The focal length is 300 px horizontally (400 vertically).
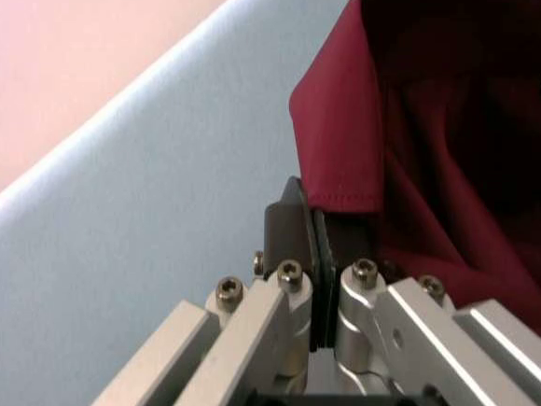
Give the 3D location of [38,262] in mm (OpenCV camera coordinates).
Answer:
(-404, 78, 530)

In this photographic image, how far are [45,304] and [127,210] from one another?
0.190m

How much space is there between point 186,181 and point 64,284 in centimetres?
26.2

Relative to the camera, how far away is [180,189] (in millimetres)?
535

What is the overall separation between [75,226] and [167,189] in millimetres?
167

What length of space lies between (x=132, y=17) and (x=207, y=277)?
376 millimetres

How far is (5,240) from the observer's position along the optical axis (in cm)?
51.1

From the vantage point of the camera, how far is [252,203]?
55.0cm

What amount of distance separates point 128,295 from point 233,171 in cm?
26.4

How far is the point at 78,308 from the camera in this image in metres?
0.559

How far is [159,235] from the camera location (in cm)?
54.8

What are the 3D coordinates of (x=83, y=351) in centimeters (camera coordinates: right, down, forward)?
(-34.3, 20.4, 55.8)

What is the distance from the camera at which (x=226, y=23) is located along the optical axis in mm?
502

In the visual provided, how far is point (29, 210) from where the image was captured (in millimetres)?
509

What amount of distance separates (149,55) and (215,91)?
0.160 meters

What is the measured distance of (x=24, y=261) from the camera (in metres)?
0.522

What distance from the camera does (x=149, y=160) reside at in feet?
1.709

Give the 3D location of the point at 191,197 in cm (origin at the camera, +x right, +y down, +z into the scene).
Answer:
(-14.0, -0.7, 53.9)
